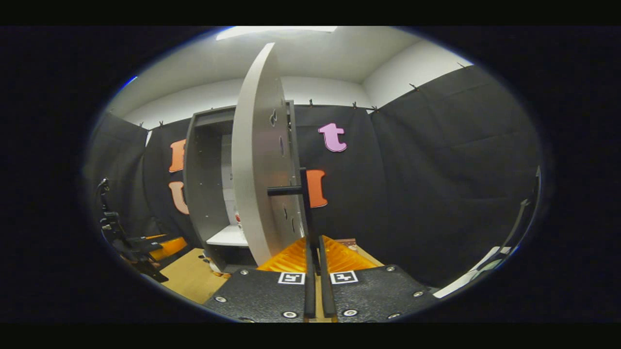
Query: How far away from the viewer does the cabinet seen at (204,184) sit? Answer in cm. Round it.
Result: Roughly 23 cm from the viewpoint.
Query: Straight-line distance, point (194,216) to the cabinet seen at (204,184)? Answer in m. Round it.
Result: About 0.07 m apart.
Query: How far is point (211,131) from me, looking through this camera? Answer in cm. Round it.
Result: Estimated at 25 cm.
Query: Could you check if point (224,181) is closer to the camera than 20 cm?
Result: no
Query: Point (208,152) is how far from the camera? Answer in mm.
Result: Approximately 250 mm.
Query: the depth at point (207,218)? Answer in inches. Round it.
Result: Looks like 9 in.
